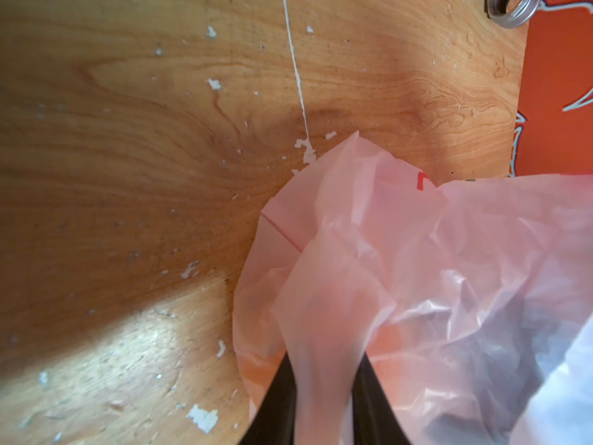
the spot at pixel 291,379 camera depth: 3 in.
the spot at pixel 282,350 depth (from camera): 5 in.
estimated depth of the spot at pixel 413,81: 8 in.
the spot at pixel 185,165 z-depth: 4 in.
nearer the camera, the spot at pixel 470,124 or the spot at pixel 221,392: The spot at pixel 221,392.
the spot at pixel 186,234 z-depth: 4 in.
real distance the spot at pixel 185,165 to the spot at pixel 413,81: 8 in.
